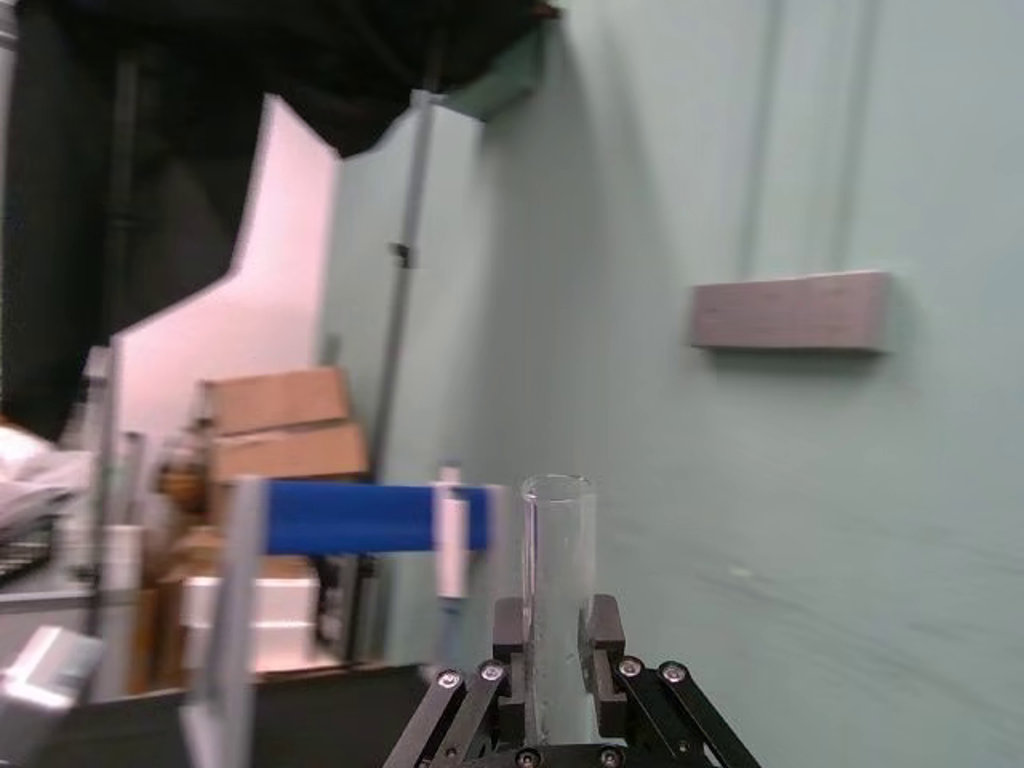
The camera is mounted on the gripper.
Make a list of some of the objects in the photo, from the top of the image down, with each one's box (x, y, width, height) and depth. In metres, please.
black cloth: [2, 0, 537, 438], 1.021 m
grey wall box: [690, 270, 200, 82], 0.702 m
cardboard box: [205, 368, 163, 157], 1.764 m
white plastic bag: [0, 427, 54, 55], 1.256 m
grey metal frame: [181, 477, 88, 291], 0.614 m
blue roller: [267, 480, 224, 75], 0.608 m
white box: [104, 525, 38, 65], 1.334 m
cardboard box: [174, 526, 138, 53], 1.687 m
cardboard box: [154, 565, 35, 125], 1.911 m
cardboard box: [125, 589, 33, 107], 1.880 m
white box: [184, 622, 131, 50], 1.667 m

